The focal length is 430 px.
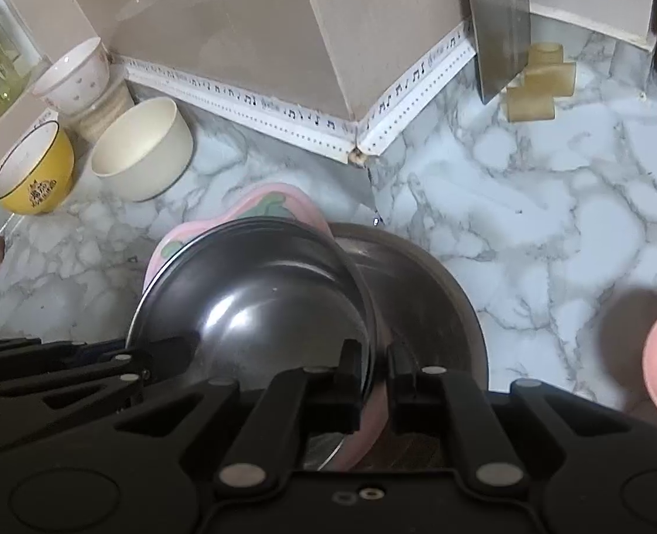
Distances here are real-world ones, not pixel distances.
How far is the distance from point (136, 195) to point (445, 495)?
1.374 feet

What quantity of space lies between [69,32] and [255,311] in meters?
0.547

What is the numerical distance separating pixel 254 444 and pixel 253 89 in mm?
319

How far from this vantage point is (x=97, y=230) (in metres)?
0.426

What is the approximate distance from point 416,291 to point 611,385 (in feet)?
0.444

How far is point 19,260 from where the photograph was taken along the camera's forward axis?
0.459 m

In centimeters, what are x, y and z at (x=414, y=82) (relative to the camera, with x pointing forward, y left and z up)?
(29.8, -6.1, 13.6)

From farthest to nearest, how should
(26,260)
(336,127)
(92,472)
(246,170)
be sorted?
(26,260)
(246,170)
(336,127)
(92,472)

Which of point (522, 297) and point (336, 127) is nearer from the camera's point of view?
point (522, 297)

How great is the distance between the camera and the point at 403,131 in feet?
0.964

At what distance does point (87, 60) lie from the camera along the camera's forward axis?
41.1cm

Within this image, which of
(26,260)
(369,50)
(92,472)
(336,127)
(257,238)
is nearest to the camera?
(92,472)

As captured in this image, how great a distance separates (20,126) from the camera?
1.571ft

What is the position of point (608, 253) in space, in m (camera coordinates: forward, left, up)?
(0.252, -0.189, 0.008)

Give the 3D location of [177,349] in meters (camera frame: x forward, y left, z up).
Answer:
(0.182, 0.067, -0.036)

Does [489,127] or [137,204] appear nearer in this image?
[489,127]

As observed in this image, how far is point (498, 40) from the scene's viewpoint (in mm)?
316

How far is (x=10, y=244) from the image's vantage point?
490mm

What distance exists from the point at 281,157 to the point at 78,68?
0.287m

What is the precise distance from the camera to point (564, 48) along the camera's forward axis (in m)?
0.332

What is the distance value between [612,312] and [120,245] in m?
0.424

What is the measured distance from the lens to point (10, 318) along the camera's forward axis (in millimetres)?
409

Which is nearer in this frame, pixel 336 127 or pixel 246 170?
pixel 336 127
